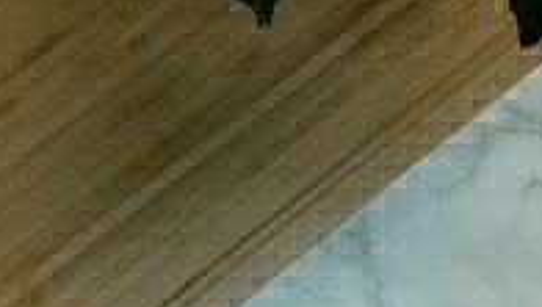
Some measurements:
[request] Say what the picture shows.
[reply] The picture shows a close view of a wooden board on a white marble-look surface, with dark gripper tips at the top.
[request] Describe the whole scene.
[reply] A brown wooden board with a groove near its edge fills most of the view, lying diagonally across the picture. A white, marble-like surface with gray veins shows at the lower right. Two dark tips, likely parts of the gripper, poke in at the top edge.
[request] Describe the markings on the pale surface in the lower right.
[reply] It has faint gray veins like those in marble.
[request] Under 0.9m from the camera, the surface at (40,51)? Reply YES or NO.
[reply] YES
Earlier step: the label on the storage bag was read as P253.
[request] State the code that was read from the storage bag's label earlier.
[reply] The code read from the label was P253.
